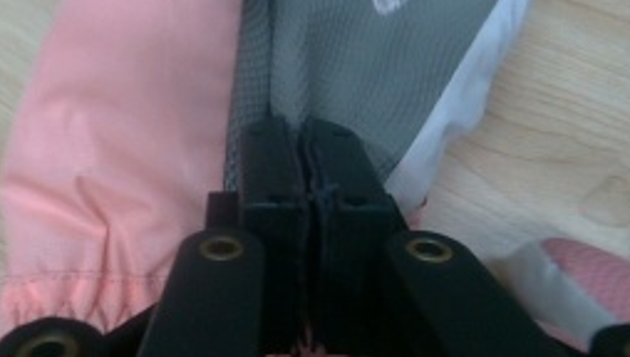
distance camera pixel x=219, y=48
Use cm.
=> 14.3 cm from the camera.
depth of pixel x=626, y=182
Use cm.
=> About 14.7 cm from the camera.
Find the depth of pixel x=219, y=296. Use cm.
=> Roughly 6.4 cm from the viewpoint.
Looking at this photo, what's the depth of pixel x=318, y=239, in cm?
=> 8.2 cm or so.
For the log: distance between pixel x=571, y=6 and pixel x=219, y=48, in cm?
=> 10.2 cm
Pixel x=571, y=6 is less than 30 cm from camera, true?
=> Yep
